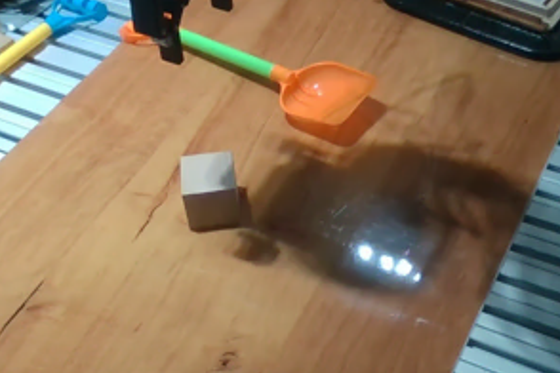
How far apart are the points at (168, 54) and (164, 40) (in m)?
0.01
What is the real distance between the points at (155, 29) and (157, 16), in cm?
1.4
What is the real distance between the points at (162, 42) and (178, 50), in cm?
1.6
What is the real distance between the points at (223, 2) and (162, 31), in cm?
12.2
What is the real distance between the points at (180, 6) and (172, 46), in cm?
3.9
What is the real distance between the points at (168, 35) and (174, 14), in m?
0.02
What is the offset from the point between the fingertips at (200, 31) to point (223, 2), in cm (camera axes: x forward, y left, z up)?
2.0, -2.0, 3.2
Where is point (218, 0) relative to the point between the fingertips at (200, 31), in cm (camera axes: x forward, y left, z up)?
2.2, -1.4, 3.4
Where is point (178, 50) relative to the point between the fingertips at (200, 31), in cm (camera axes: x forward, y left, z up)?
-4.3, 1.5, -2.6
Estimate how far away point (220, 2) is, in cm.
85.6
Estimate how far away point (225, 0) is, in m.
0.85
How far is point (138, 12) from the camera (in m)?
0.74
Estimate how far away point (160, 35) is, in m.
0.75
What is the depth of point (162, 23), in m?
0.75
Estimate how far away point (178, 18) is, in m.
0.77
